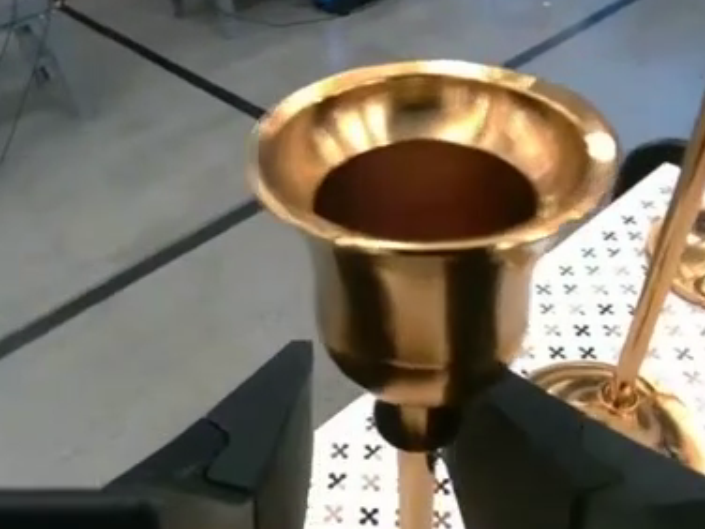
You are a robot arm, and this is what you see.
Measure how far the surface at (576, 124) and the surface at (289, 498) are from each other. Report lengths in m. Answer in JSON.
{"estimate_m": 0.06}
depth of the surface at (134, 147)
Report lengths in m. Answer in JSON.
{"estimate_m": 2.46}
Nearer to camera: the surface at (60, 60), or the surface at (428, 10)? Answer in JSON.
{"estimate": "surface at (60, 60)"}
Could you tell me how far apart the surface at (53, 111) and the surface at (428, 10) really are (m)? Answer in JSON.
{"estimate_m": 1.99}
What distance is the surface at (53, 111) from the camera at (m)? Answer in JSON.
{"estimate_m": 2.79}
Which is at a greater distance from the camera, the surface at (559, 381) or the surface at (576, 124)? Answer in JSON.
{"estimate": "surface at (559, 381)"}
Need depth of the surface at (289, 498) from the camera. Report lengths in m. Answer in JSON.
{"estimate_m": 0.08}
